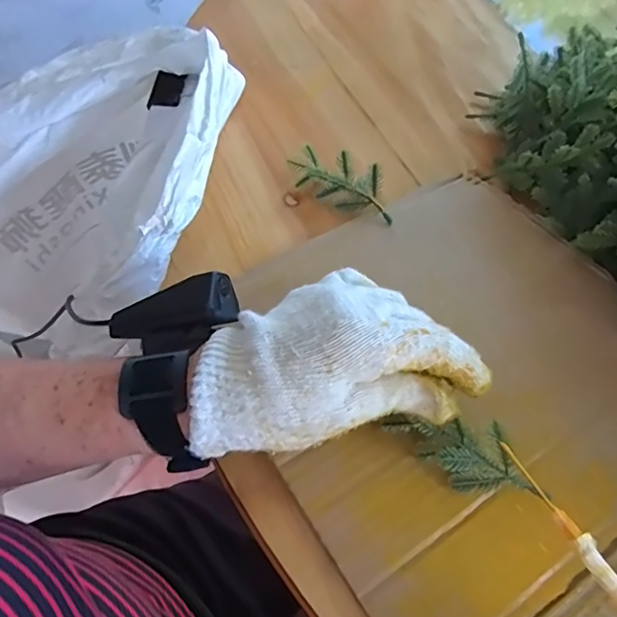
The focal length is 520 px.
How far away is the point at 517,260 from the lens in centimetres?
36.1

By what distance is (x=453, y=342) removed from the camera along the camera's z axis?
250 mm

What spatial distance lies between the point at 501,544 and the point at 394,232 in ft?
0.695

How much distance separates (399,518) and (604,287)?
20.7 cm

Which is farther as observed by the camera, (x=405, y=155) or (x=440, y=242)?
(x=405, y=155)

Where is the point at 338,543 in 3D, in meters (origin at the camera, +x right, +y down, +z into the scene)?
(0.015, 0.119, 0.264)

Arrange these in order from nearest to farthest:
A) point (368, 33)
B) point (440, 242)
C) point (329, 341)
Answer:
point (329, 341)
point (440, 242)
point (368, 33)

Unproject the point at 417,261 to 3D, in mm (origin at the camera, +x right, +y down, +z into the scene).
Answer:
(76, -33, 363)

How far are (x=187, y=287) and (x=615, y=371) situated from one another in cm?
25.7

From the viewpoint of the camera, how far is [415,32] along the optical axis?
0.531 meters

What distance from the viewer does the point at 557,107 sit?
1.297 ft

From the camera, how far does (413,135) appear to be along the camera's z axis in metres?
0.447

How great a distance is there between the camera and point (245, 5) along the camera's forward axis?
55.8 centimetres

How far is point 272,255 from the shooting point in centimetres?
37.0

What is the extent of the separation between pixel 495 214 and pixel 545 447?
177 millimetres

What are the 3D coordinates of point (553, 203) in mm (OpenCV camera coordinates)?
(178, -76, 379)

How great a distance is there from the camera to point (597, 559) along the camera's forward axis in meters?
0.182

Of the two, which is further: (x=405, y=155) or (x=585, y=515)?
(x=405, y=155)

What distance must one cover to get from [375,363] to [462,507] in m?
0.103

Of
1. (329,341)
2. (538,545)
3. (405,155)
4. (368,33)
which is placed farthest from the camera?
(368,33)

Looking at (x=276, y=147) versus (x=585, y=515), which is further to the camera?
(x=276, y=147)

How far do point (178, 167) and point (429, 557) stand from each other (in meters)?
0.278

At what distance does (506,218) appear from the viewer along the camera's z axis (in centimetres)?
38.6
